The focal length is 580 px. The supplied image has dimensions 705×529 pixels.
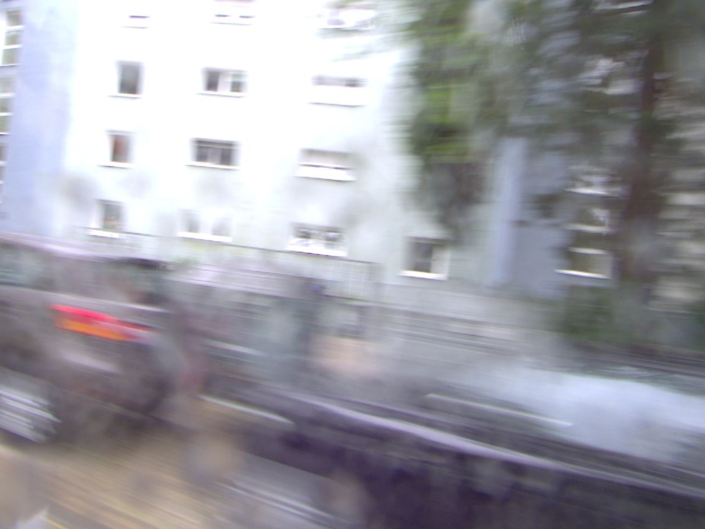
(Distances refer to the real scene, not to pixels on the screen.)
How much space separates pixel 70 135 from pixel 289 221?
9766mm

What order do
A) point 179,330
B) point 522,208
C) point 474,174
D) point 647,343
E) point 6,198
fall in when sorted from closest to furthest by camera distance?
point 179,330
point 647,343
point 474,174
point 522,208
point 6,198

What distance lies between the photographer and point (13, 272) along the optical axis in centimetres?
500

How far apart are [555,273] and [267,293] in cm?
1623

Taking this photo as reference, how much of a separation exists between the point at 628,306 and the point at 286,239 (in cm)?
1273

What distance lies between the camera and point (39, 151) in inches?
858

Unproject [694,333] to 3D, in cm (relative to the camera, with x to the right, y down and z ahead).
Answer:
(573, 113, 1036)

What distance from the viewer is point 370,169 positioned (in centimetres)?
2186

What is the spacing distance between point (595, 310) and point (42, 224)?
20421 mm

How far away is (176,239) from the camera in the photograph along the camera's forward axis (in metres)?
22.2

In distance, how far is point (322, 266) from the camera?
21.7 meters

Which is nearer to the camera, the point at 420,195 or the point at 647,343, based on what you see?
the point at 647,343

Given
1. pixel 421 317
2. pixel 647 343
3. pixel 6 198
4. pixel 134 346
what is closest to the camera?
pixel 134 346

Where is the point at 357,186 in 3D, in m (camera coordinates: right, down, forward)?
(0.17, -2.76, 21.83)

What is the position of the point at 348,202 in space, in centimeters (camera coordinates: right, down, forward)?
(-19, -222, 2184)

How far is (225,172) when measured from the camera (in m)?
22.3

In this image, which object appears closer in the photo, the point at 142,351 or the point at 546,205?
the point at 142,351

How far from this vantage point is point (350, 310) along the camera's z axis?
18017mm

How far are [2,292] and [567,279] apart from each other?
19.0m

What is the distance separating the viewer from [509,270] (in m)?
20.2

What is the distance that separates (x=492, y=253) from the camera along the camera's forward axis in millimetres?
21336

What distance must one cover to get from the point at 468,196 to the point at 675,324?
14.6ft

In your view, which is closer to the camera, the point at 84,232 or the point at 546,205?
the point at 546,205
